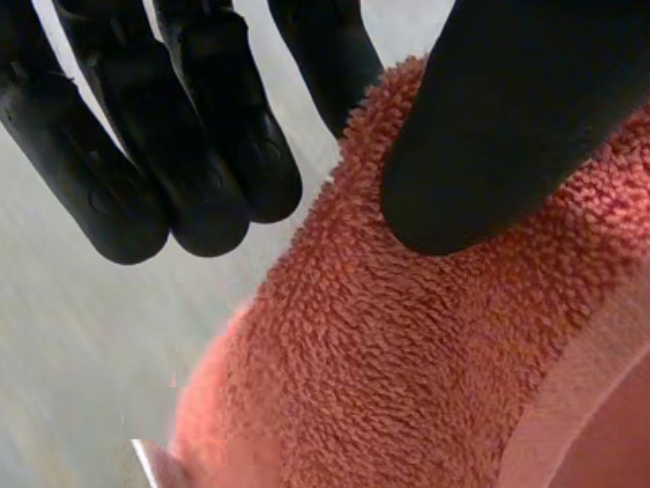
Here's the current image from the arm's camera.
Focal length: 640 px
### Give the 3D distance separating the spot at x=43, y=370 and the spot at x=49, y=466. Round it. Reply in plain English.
The 3D distance between the spot at x=43, y=370 and the spot at x=49, y=466 comes to 0.08 metres.

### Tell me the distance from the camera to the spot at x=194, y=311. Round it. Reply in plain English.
Seen from the camera, the spot at x=194, y=311 lies at a depth of 0.57 metres.

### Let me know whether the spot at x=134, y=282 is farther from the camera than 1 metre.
No.

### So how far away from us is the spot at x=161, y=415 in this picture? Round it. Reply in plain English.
In this image, the depth of the spot at x=161, y=415 is roughly 0.54 metres.

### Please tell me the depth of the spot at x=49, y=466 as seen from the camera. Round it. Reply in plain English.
Judging by eye, the spot at x=49, y=466 is 0.52 metres from the camera.

